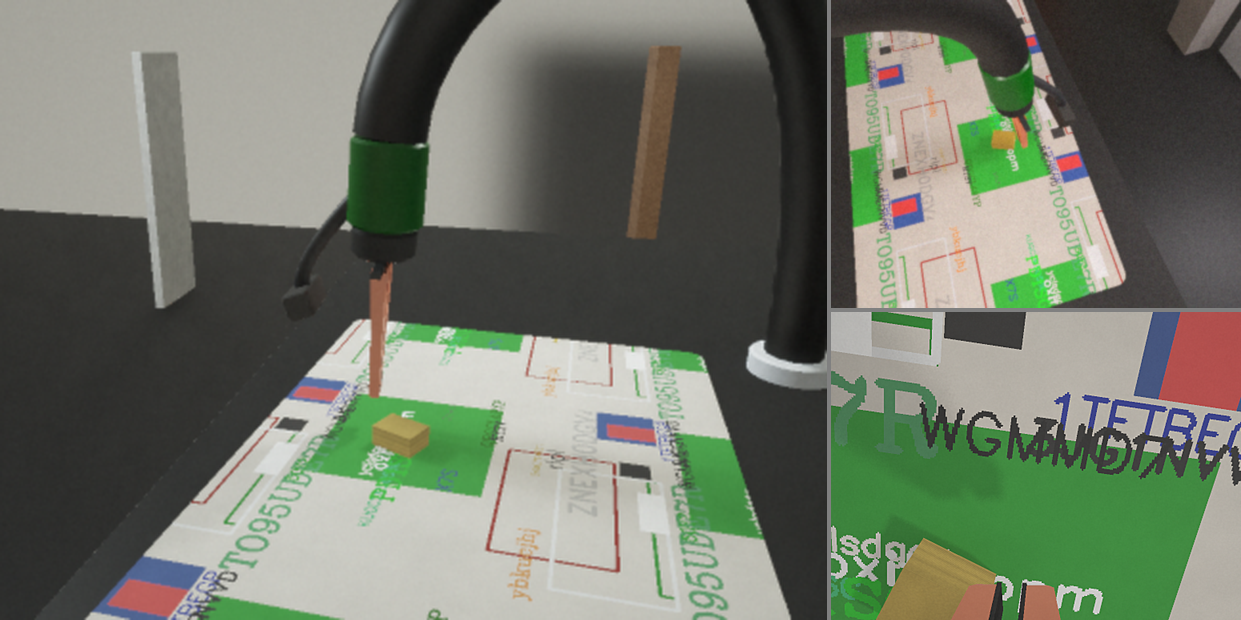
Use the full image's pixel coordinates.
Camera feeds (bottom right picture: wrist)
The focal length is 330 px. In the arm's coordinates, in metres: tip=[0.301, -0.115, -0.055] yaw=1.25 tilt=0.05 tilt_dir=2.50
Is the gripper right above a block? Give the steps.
Block: pixel (932, 585)
Spot straight below the gripper: (1021, 534)
Gap right in the picture ≈ -0.027 m
Gap up in the picture ≈ -0.008 m
Picture right, in the arm's axes = (cos(yaw), sin(yaw)) = (cos(1.25), sin(1.25)) = (0.315, 0.949)
Picture up, in the arm's axes = (-sin(yaw), cos(yaw)) = (-0.949, 0.315)
Move = gap right × picture right + gap up × picture up = -0.027 × (0.315, 0.949) + (-0.008) × (-0.949, 0.315) = (-0.001, -0.028) m
Target = tip + move = (0.301, -0.115) + (-0.001, -0.028) = (0.300, -0.143) m
Distance to move = √((-0.001)² + (-0.028)²) = 0.028 m
Lined up (within 0.02 m)? 0.028 ≥ 0.02, so no
